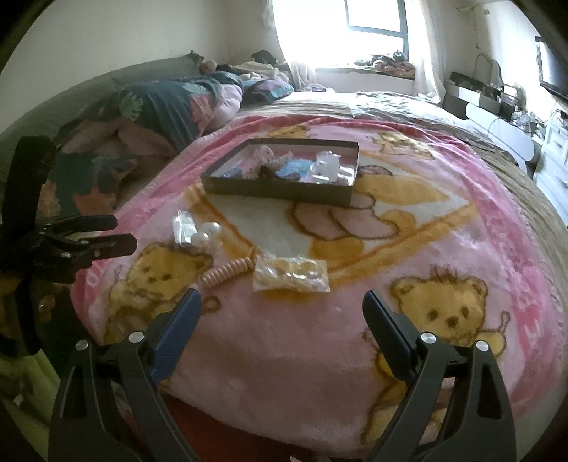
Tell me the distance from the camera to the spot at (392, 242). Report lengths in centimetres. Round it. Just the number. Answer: 28
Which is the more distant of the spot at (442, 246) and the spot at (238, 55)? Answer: spot at (238, 55)
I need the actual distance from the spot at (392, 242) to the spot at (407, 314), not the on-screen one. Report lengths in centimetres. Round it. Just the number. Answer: 11
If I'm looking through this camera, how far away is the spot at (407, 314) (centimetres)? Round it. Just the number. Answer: 19
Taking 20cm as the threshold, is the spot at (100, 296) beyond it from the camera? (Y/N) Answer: Y
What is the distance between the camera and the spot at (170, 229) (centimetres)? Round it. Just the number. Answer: 35
